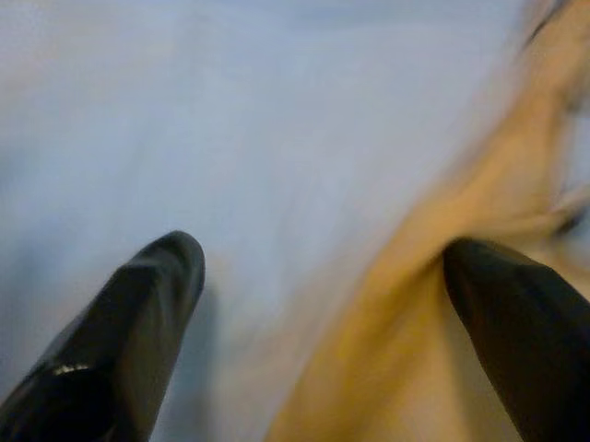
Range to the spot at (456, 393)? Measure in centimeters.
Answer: 9.4 cm
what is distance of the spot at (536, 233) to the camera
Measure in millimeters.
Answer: 108 mm
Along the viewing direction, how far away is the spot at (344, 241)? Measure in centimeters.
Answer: 12.1 cm
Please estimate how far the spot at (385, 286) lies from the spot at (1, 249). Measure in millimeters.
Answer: 119 mm
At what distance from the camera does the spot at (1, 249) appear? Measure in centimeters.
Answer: 11.7 cm
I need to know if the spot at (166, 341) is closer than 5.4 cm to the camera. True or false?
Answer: false
